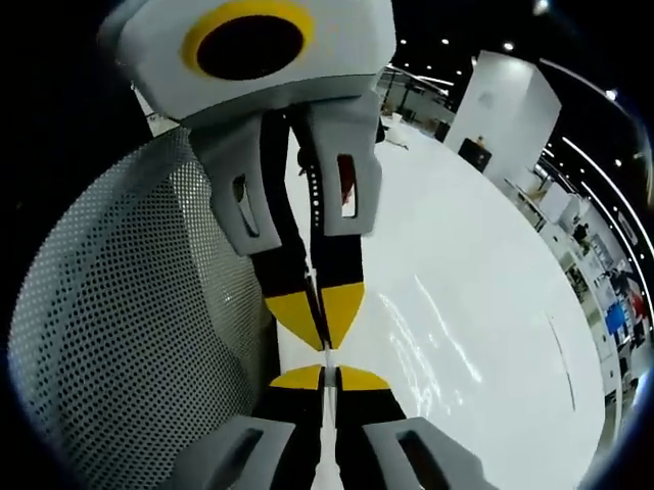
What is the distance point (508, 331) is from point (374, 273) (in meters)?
0.26

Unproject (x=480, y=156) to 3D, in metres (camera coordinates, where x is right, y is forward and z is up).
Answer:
(1.710, 1.756, 1.182)

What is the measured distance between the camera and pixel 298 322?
123 millimetres

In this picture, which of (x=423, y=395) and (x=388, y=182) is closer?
(x=423, y=395)

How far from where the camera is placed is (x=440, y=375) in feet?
0.62

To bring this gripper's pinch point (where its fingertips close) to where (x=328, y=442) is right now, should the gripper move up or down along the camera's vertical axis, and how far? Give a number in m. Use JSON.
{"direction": "down", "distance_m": 0.092}

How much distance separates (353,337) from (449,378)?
0.406 feet

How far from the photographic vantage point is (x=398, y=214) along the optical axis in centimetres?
37.5

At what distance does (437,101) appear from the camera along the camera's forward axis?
354.3 cm

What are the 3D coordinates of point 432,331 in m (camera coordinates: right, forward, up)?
(0.124, 0.225, -0.082)

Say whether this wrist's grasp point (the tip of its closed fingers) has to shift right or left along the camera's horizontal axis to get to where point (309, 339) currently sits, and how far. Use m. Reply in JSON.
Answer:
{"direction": "left", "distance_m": 0.023}

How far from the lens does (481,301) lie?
0.28 metres

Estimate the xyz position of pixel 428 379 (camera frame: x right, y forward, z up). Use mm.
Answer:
(105, 184, -123)

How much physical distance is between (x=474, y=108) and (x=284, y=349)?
3166 millimetres

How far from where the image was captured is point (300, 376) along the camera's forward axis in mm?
93

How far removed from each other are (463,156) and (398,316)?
2639 millimetres

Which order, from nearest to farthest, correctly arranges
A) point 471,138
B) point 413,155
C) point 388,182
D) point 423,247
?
1. point 423,247
2. point 388,182
3. point 413,155
4. point 471,138

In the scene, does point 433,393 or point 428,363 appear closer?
point 433,393

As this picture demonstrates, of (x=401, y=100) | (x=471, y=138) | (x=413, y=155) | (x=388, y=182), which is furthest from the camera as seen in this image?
(x=401, y=100)

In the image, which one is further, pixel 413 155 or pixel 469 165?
pixel 469 165

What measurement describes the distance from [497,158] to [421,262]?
2564 millimetres

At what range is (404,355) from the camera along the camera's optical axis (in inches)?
7.82

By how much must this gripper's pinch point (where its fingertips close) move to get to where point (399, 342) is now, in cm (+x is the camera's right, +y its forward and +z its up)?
(6.3, 8.0, -3.0)

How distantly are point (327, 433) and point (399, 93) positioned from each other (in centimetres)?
622.9

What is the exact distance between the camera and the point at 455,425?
5.84 inches

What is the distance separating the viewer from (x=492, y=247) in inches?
15.94

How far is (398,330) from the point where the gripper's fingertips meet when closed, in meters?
0.11
